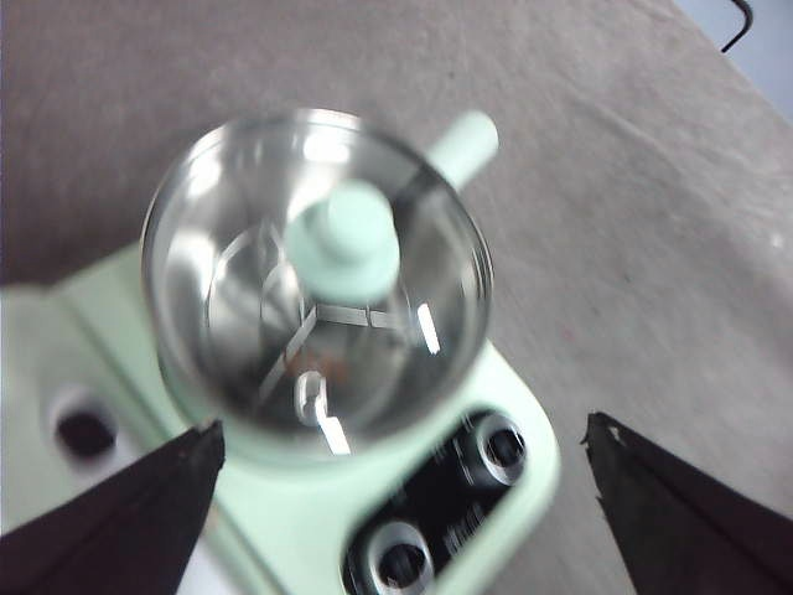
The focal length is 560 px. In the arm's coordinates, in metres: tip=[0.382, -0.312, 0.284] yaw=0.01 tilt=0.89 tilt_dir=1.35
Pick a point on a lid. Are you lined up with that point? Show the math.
Lid: pixel (249, 298)
Spot straight below the gripper: (307, 532)
Offset right in the picture ≈ -0.042 m
Offset up in the picture ≈ 0.088 m
Picture right, in the arm's axes = (cos(yaw), sin(yaw)) = (cos(0.01), sin(0.01)) = (1.000, 0.010)
Picture up, in the arm's axes = (-sin(yaw), cos(yaw)) = (-0.010, 1.000)
Move = offset right * picture right + offset up * picture up = -0.042 * (1.000, 0.010) + 0.088 * (-0.010, 1.000) = (-0.043, 0.088) m
New position = tip + move = (0.382, -0.312) + (-0.043, 0.088) = (0.339, -0.224) m
Distance to move = sqrt((-0.043)^2 + 0.088^2) = 0.098 m
Lined up (within 0.02 m)? 0.098 >= 0.02, so no
